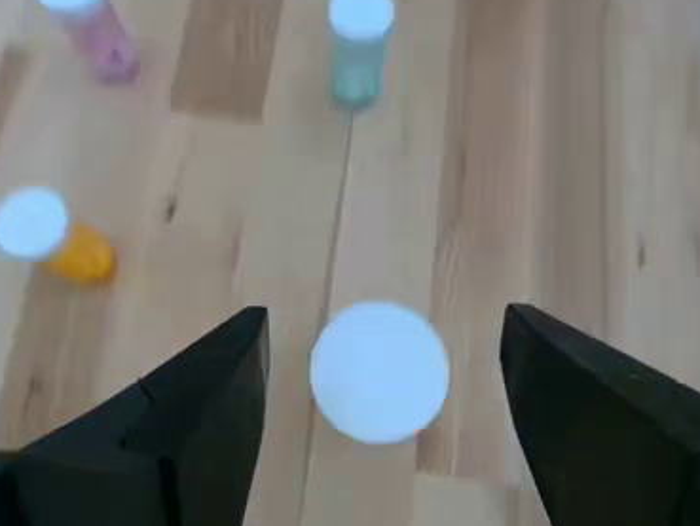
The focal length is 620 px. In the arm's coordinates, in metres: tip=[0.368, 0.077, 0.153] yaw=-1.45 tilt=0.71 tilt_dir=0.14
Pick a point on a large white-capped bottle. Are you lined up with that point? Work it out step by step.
Large white-capped bottle: pixel (378, 371)
Going straight down, the gripper lands at: (367, 384)
Gap right in the picture ≈ 0.004 m
Gap up in the picture ≈ 0.005 m
Picture right, in the arm's axes = (cos(yaw), sin(yaw)) = (cos(-1.45), sin(-1.45)) = (0.121, -0.993)
Picture up, in the arm's axes = (-sin(yaw), cos(yaw)) = (0.993, 0.121)
Move = gap right × picture right + gap up × picture up = 0.004 × (0.121, -0.993) + 0.005 × (0.993, 0.121) = (0.005, -0.003) m
Goal = tip + move = (0.368, 0.077) + (0.005, -0.003) = (0.373, 0.074) m
Length of the move = √(0.005² + (-0.003)²) = 0.006 m
Lined up (within 0.02 m)? 0.006 < 0.02, so yes
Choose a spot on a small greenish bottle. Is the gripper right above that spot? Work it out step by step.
Small greenish bottle: pixel (361, 42)
Going straight down, the gripper lands at: (367, 384)
Gap right in the picture ≈ 0.000 m
Gap up in the picture ≈ 0.131 m
Picture right, in the arm's axes = (cos(yaw), sin(yaw)) = (cos(-1.45), sin(-1.45)) = (0.121, -0.993)
Picture up, in the arm's axes = (-sin(yaw), cos(yaw)) = (0.993, 0.121)
Move = gap right × picture right + gap up × picture up = 0.000 × (0.121, -0.993) + 0.131 × (0.993, 0.121) = (0.130, 0.016) m
Goal = tip + move = (0.368, 0.077) + (0.130, 0.016) = (0.498, 0.093) m
Length of the move = √(0.130² + 0.016²) = 0.131 m
Lined up (within 0.02 m)? 0.131 ≥ 0.02, so no
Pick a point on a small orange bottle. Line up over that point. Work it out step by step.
Small orange bottle: pixel (50, 238)
Going straight down, the gripper lands at: (367, 384)
Gap right in the picture ≈ -0.110 m
Gap up in the picture ≈ 0.049 m
Picture right, in the arm's axes = (cos(yaw), sin(yaw)) = (cos(-1.45), sin(-1.45)) = (0.121, -0.993)
Picture up, in the arm's axes = (-sin(yaw), cos(yaw)) = (0.993, 0.121)
Move = gap right × picture right + gap up × picture up = -0.110 × (0.121, -0.993) + 0.049 × (0.993, 0.121) = (0.035, 0.115) m
Goal = tip + move = (0.368, 0.077) + (0.035, 0.115) = (0.403, 0.192) m
Length of the move = √(0.035² + 0.115²) = 0.120 m
Lined up before the move (within 0.02 m)? 0.120 ≥ 0.02, so no
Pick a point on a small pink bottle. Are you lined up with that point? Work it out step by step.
Small pink bottle: pixel (86, 12)
Going straight down, the gripper lands at: (367, 384)
Gap right in the picture ≈ -0.111 m
Gap up in the picture ≈ 0.143 m
Picture right, in the arm's axes = (cos(yaw), sin(yaw)) = (cos(-1.45), sin(-1.45)) = (0.121, -0.993)
Picture up, in the arm's axes = (-sin(yaw), cos(yaw)) = (0.993, 0.121)
Move = gap right × picture right + gap up × picture up = -0.111 × (0.121, -0.993) + 0.143 × (0.993, 0.121) = (0.129, 0.128) m
Goal = tip + move = (0.368, 0.077) + (0.129, 0.128) = (0.497, 0.205) m
Length of the move = √(0.129² + 0.128²) = 0.182 m
Lined up (within 0.02 m)? 0.182 ≥ 0.02, so no
